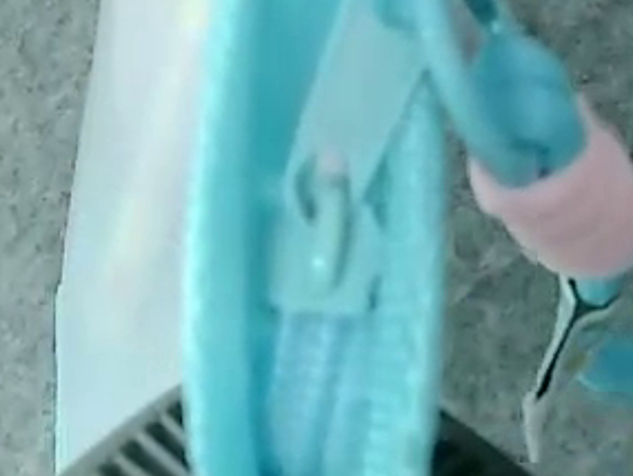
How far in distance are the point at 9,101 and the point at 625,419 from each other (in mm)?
220

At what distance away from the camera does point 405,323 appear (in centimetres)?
9.3

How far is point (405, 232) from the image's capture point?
9.3cm

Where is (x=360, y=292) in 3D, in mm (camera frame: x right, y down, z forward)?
(4, 5, 95)

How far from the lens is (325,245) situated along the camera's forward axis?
96 mm

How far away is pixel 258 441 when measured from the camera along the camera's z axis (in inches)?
3.89

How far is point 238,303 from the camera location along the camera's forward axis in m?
0.097

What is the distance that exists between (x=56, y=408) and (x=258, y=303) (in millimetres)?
196

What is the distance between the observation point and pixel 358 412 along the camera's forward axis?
9.5cm

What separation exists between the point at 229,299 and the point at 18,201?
234mm

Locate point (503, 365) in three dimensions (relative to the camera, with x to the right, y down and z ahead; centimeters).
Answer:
(4.2, 2.9, 22.5)

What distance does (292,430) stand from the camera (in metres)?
0.098

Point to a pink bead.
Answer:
[567,196]

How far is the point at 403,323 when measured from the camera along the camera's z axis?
0.093 metres
